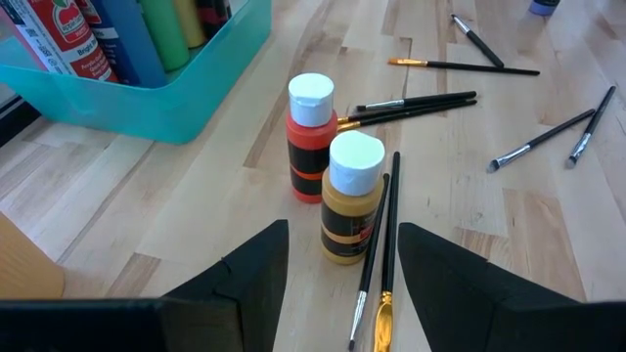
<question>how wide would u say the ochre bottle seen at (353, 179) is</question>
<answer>~32 millimetres</answer>
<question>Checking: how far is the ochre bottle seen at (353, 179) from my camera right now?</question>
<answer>~158 millimetres</answer>
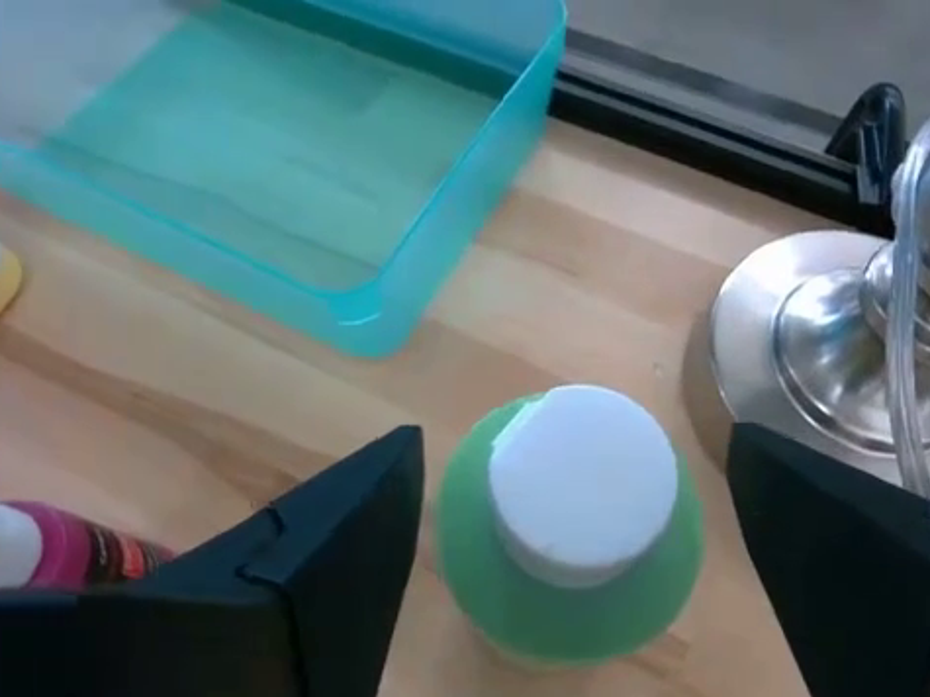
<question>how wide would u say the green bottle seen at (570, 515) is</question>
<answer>~47 millimetres</answer>
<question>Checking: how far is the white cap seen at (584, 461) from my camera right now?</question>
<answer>~92 millimetres</answer>
